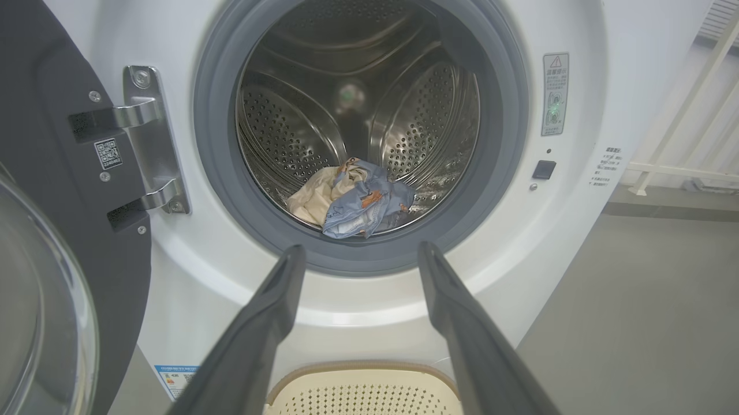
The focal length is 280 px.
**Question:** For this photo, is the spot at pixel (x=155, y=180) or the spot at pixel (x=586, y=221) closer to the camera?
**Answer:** The spot at pixel (x=155, y=180).

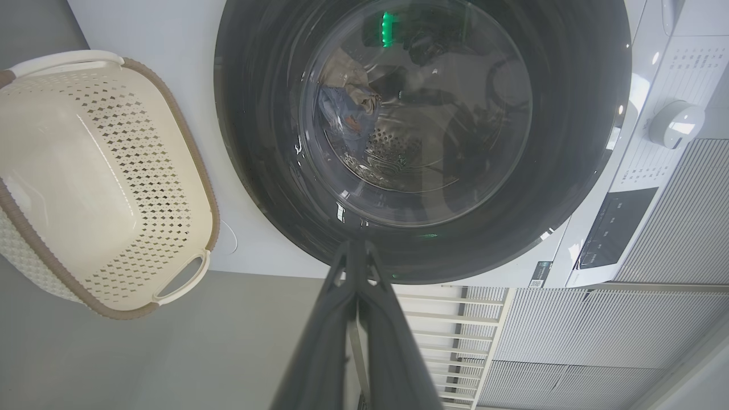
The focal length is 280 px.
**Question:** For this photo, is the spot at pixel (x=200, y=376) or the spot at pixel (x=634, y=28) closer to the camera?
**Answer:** The spot at pixel (x=634, y=28).

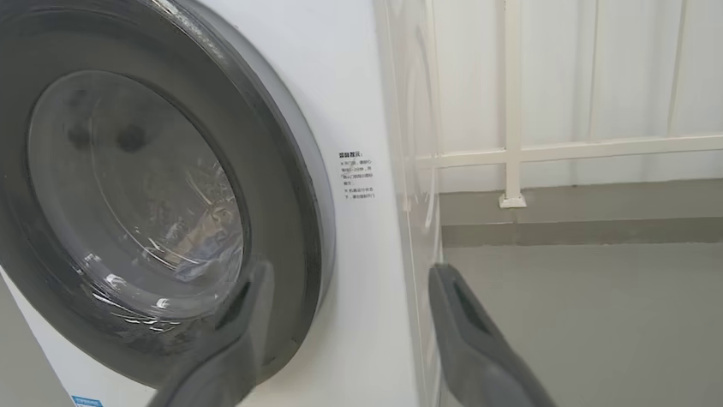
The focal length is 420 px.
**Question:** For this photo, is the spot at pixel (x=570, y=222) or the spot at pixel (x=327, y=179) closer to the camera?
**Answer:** The spot at pixel (x=327, y=179).

